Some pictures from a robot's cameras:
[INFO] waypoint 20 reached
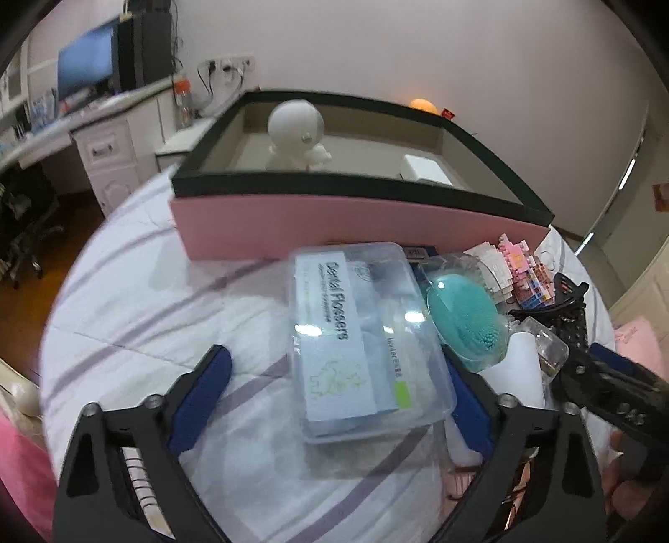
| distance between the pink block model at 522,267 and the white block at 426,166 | 133 millimeters |
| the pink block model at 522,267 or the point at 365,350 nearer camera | the point at 365,350 |
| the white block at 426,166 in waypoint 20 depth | 219 millimeters |
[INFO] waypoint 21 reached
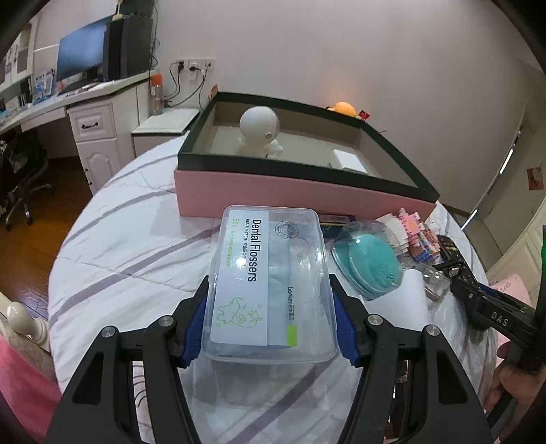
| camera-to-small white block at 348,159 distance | 257 millimeters |
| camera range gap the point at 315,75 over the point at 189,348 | 986 millimeters |
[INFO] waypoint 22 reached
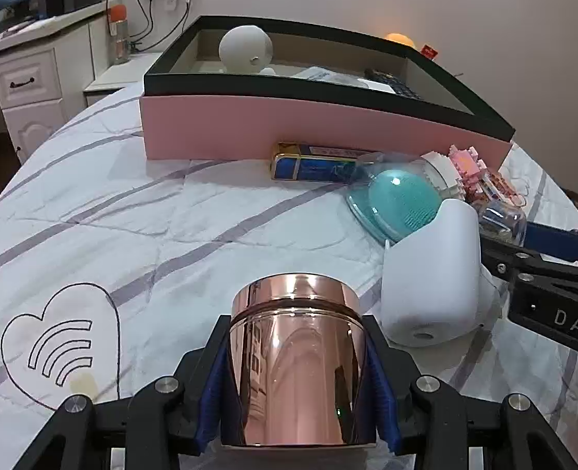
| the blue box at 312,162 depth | 194 millimeters |
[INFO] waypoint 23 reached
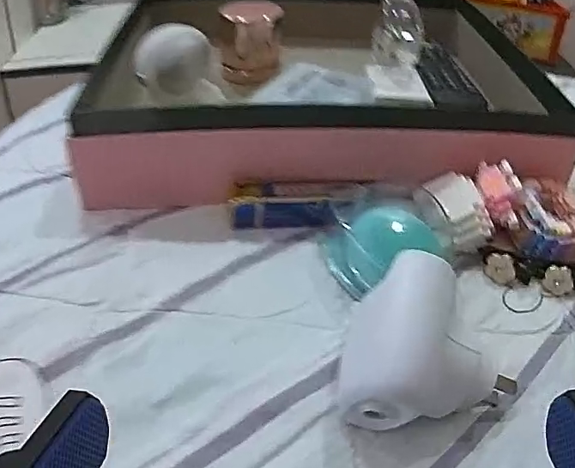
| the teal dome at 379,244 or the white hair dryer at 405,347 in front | the white hair dryer |
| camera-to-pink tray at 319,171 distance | 272 millimeters |
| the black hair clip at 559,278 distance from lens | 235 millimeters |
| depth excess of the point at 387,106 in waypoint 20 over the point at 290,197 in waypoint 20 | 161 millimeters |
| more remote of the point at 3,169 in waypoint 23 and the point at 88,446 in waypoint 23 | the point at 3,169 in waypoint 23 |
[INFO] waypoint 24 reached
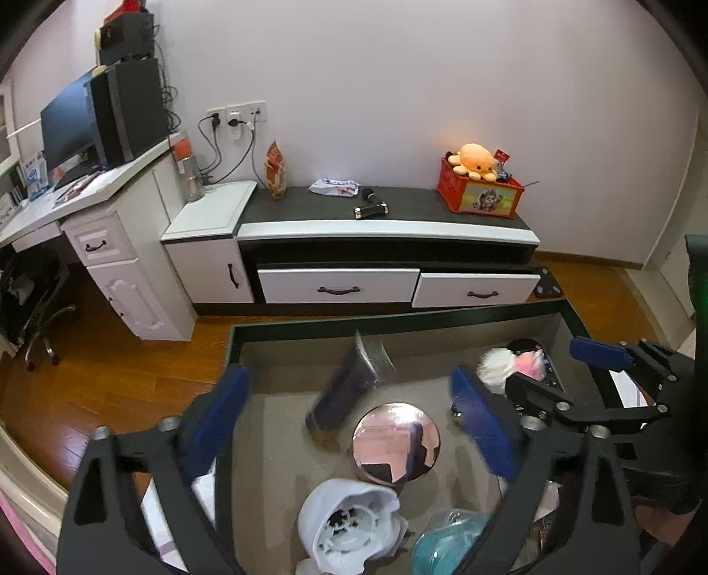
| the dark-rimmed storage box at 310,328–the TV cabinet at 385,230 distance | 759 millimeters |
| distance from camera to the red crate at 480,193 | 940 millimeters |
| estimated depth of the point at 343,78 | 791 millimeters |
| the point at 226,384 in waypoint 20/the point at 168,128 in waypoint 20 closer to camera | the point at 226,384 in waypoint 20 |
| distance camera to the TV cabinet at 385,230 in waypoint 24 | 883 millimeters |
